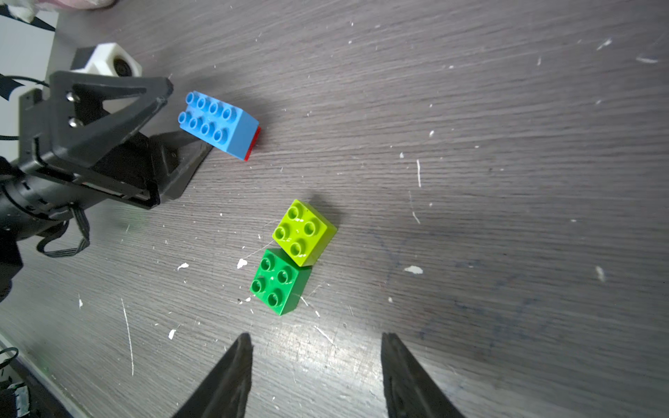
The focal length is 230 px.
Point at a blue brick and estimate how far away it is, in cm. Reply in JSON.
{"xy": [216, 122], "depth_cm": 18.1}
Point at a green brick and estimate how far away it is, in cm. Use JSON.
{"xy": [280, 281], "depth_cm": 15.5}
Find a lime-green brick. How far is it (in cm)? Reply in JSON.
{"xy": [302, 232], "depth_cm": 15.6}
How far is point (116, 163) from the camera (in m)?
0.196
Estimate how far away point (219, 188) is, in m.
0.224
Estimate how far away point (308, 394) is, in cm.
16.1
